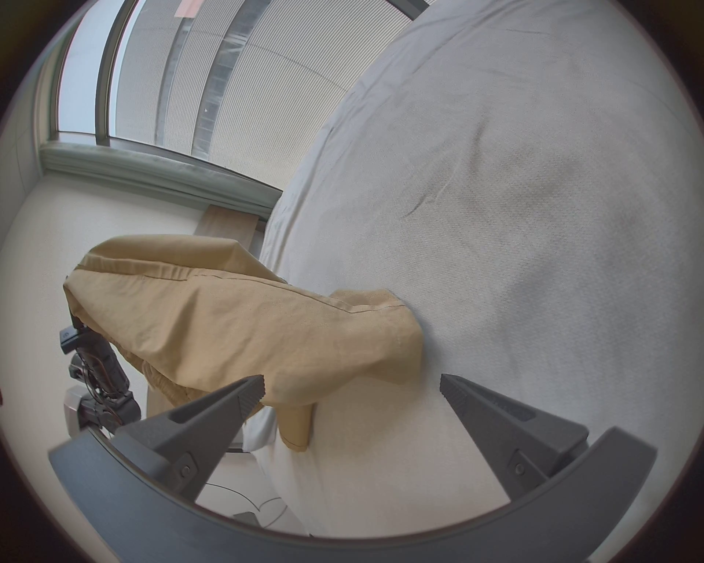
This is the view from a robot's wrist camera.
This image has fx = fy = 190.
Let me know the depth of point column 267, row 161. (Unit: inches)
The depth is 42.8 inches.
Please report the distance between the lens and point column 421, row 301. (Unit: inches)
That's 5.9 inches.
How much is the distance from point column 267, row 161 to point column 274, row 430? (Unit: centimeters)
Close to 142.8 centimeters.
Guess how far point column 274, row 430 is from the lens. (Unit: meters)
Looks like 0.359 meters.
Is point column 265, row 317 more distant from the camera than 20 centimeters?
no
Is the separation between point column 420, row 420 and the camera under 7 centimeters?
no
